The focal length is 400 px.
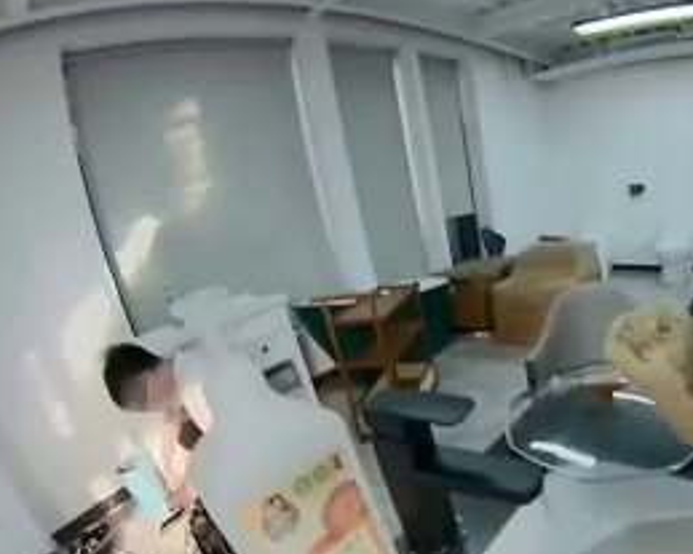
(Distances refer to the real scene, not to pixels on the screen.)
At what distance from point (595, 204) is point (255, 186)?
12.203ft

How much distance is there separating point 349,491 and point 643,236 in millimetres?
4974

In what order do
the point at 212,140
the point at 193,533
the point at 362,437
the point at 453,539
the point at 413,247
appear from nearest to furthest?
the point at 453,539, the point at 193,533, the point at 362,437, the point at 212,140, the point at 413,247

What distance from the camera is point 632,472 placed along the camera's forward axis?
1.153 ft

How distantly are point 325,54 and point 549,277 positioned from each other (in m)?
2.357

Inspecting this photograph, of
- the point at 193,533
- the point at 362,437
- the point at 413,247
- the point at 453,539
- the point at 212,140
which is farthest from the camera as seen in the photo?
the point at 413,247

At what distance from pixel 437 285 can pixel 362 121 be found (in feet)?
4.933

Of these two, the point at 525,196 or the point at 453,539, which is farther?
the point at 525,196

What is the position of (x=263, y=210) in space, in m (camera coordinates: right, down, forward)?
(-0.574, -0.466, 3.031)

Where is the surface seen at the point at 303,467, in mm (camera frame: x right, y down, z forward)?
(-33, 117, 246)

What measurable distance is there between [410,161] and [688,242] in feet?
9.656

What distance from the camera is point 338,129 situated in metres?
3.262

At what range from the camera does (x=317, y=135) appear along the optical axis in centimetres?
317.2

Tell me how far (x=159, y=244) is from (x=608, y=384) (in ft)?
8.643

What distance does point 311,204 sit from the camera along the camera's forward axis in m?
3.249

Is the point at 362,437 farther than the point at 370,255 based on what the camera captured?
No

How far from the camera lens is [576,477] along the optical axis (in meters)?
0.388

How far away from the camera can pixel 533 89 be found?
15.079 feet

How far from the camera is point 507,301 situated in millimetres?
2742

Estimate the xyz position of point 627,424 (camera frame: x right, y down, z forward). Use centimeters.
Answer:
(37.7, 18.5, 43.1)

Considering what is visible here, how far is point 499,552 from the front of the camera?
1.137 feet

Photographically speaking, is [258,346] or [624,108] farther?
[624,108]

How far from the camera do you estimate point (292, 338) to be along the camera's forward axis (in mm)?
2446
